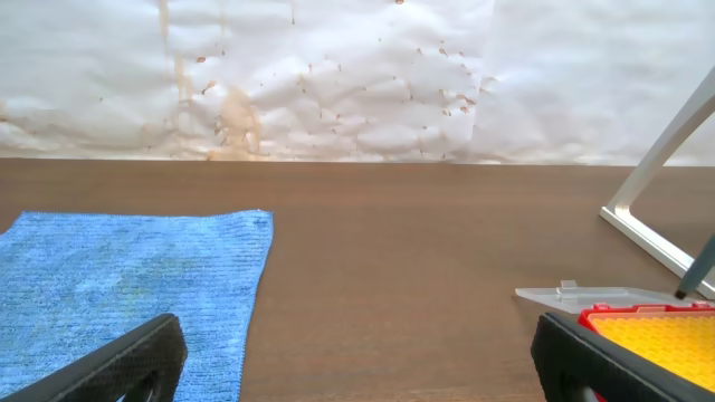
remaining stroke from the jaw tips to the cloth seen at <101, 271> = 19.2cm.
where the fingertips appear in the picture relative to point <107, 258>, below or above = Below.
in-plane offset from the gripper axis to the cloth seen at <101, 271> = 25.2cm left, 14.0cm down.
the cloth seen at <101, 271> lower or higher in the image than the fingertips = Higher.
